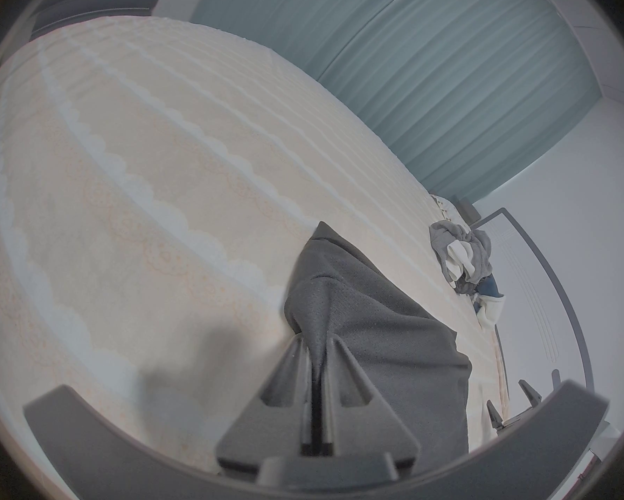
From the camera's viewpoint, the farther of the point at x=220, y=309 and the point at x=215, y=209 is the point at x=215, y=209.
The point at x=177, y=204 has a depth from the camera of 9 cm.
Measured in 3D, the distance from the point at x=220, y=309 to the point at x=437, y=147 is 171 cm.
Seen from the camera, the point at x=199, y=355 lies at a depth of 7 cm.
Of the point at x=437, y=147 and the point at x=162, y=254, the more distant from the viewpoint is the point at x=437, y=147.
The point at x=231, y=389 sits 7 cm from the camera.
